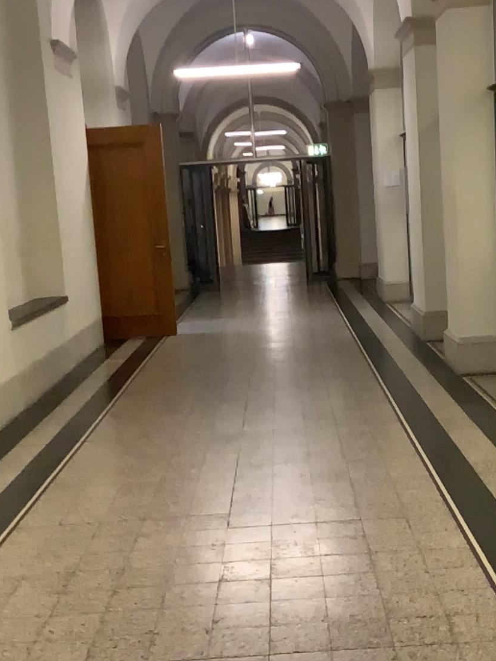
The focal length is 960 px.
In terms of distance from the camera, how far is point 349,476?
4875 millimetres

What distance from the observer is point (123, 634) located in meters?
3.29

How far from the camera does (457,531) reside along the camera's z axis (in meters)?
4.02

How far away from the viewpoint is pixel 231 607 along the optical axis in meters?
3.44

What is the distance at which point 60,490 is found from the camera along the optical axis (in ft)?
16.4

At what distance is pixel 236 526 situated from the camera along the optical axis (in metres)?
4.28

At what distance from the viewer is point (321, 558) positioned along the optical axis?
12.6 ft
